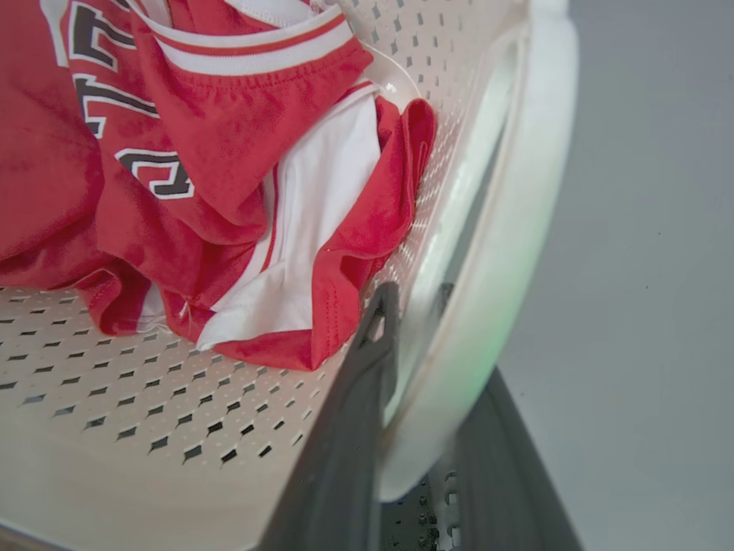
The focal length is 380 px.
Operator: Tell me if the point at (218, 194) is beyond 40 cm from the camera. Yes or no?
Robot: No.
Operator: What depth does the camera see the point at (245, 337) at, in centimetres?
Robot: The camera is 20.4 cm from the point at (245, 337).
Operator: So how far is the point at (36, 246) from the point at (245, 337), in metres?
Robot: Somewhere around 0.114 m.
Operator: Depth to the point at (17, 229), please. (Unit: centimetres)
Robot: 19.6 cm, roughly.
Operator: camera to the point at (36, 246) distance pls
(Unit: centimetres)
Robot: 20.3 cm or so.
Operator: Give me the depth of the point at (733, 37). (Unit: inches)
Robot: Maybe 12.9 in.
